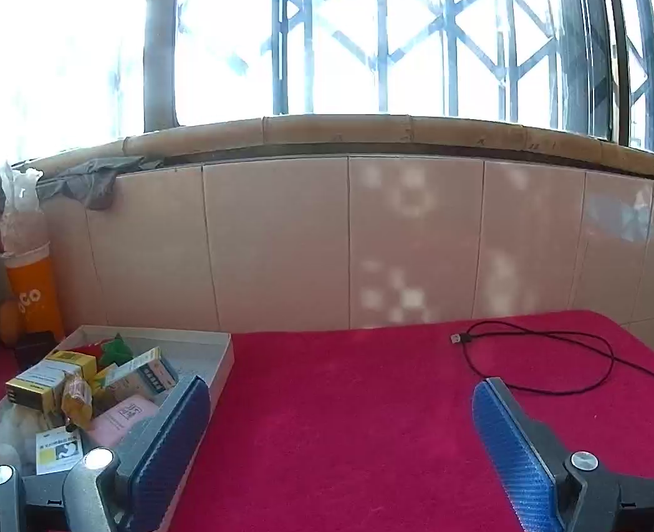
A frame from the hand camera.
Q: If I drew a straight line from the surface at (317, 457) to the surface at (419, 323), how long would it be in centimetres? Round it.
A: About 30 cm.
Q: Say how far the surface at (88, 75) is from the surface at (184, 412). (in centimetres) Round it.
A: Straight line: 80 cm.
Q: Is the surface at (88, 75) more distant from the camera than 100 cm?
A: no
